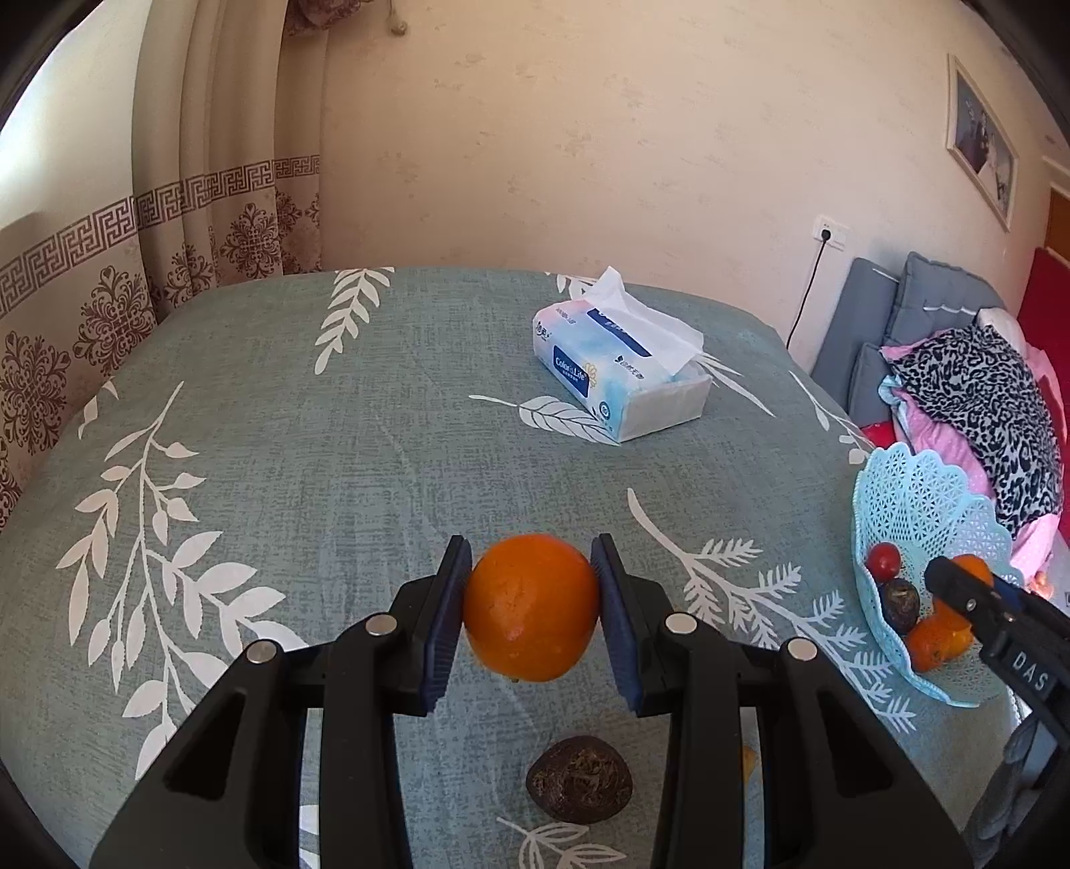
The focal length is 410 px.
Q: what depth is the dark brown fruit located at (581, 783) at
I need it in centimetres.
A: Around 11.1 centimetres.
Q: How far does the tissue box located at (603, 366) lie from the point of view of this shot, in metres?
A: Around 0.273 metres.
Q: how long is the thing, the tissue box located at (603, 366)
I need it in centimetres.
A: Around 14.3 centimetres.
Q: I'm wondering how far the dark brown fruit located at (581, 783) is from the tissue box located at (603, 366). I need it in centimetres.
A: Around 24.1 centimetres.
